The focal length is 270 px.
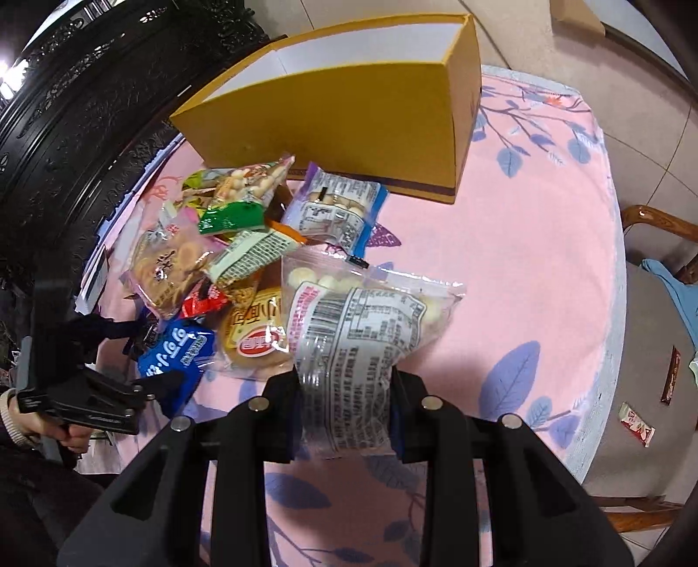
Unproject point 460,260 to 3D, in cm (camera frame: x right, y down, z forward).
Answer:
(8.2, -1.8, 18.0)

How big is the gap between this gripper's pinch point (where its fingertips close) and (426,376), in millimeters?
58

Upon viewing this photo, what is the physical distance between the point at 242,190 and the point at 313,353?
14.9 cm

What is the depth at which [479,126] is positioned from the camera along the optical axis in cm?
23.4

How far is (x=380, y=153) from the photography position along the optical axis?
0.184 meters

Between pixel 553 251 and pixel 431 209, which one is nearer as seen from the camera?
pixel 553 251

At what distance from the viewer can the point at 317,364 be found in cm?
8.9

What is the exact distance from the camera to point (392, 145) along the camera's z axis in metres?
0.172

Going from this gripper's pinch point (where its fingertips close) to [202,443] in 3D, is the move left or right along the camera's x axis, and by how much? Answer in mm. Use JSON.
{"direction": "left", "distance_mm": 44}

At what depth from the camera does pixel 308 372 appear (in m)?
0.091

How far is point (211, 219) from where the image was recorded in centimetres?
18.9

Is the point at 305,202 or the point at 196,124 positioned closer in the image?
the point at 305,202

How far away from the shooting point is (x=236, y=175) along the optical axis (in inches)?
7.74

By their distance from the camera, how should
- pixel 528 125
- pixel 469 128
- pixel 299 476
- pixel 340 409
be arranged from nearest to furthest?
pixel 340 409 → pixel 299 476 → pixel 469 128 → pixel 528 125

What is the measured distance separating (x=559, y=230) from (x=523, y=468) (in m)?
0.194

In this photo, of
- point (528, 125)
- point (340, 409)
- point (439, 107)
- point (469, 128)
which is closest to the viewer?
point (340, 409)

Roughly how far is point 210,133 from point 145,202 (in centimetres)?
29.6

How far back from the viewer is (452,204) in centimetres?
20.2

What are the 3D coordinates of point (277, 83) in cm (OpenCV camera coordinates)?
(-5.0, -14.6, 14.9)

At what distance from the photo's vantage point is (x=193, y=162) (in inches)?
15.77

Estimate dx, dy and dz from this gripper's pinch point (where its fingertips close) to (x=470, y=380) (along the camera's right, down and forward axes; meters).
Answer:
(0.075, 0.022, 0.015)

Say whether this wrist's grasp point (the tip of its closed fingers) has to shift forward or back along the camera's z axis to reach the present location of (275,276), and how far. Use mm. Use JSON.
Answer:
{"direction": "forward", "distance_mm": 48}

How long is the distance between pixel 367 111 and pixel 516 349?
0.182 metres

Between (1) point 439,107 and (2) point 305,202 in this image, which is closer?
(1) point 439,107

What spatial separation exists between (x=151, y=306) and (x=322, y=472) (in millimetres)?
197

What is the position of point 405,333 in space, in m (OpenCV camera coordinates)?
(0.021, 0.017, 0.094)

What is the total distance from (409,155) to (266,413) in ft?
0.595
